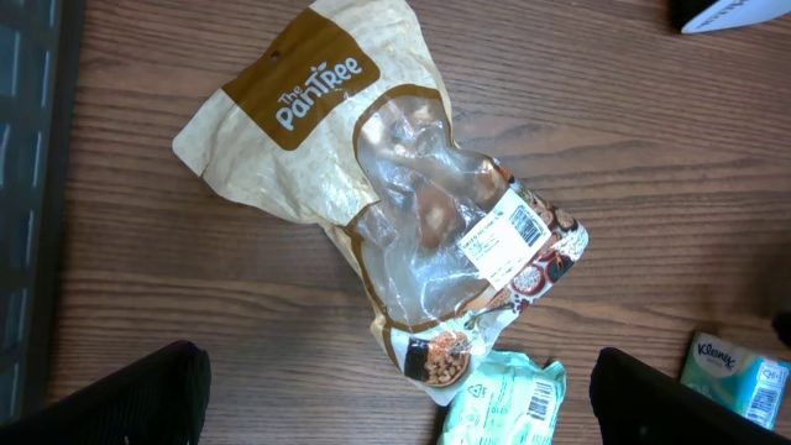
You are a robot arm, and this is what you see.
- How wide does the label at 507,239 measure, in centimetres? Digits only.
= 4.7
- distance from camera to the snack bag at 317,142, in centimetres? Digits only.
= 19.9
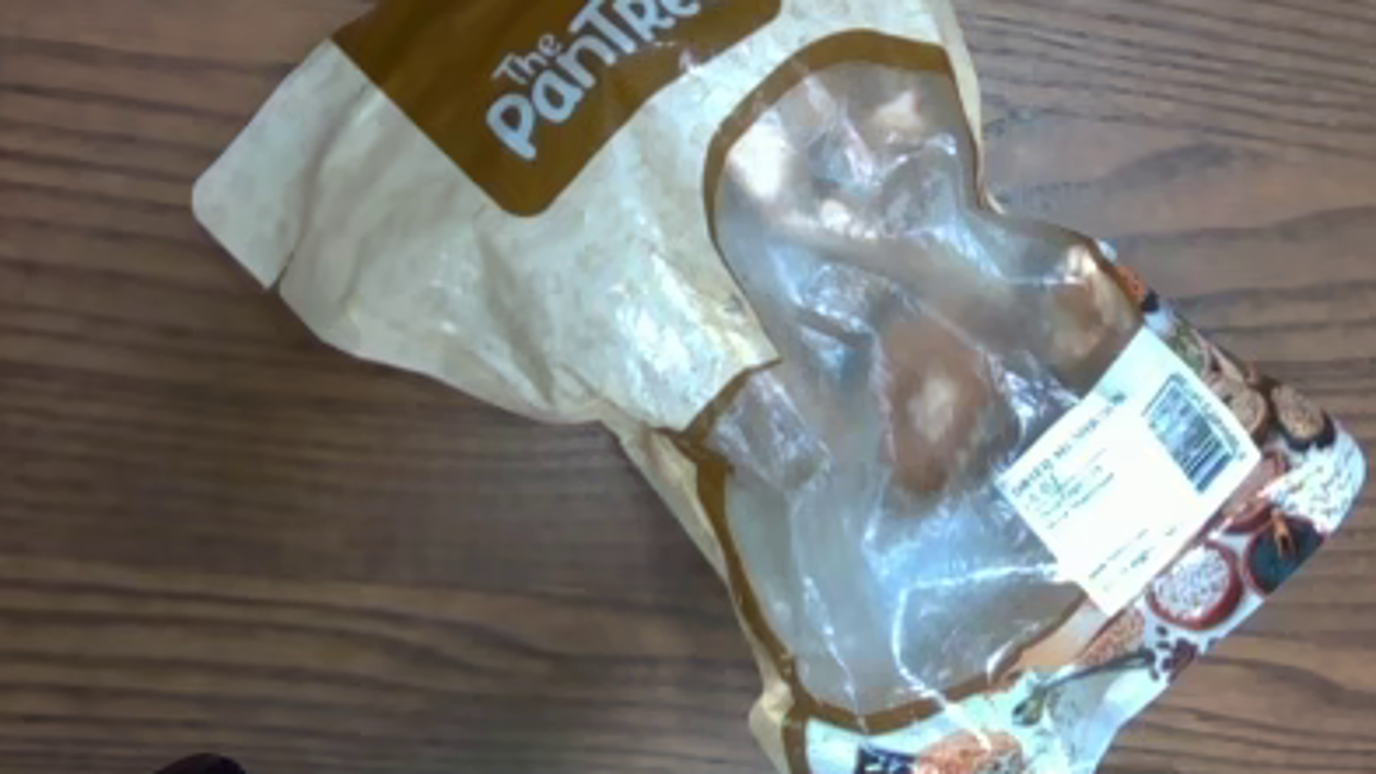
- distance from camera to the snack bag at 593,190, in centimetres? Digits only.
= 19.9
